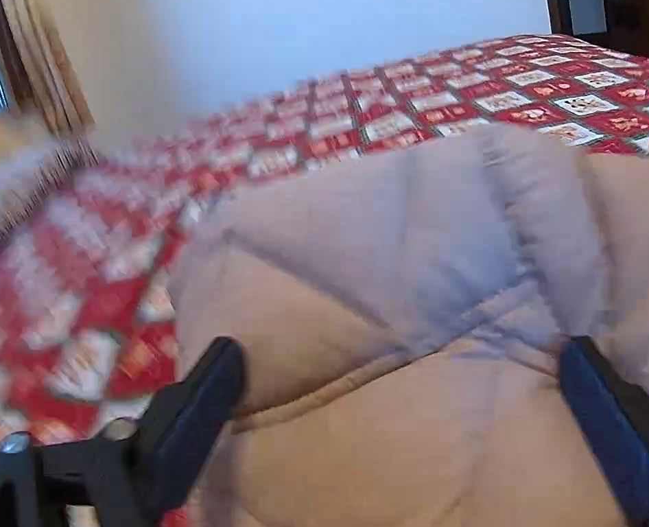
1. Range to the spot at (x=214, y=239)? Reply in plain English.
About 14.3 centimetres.
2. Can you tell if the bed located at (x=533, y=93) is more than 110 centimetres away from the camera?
No
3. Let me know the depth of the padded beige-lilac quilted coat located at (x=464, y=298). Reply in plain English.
10.8 centimetres, roughly.
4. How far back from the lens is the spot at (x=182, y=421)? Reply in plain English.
I'd estimate 7.8 centimetres.
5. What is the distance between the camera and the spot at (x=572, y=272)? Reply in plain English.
Looks like 9.7 centimetres.
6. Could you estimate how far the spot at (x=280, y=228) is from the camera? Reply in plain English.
That's 13.0 centimetres.
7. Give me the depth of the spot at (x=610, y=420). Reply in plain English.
Estimated at 6.7 centimetres.
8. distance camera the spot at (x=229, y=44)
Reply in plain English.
Looks like 179.1 centimetres.
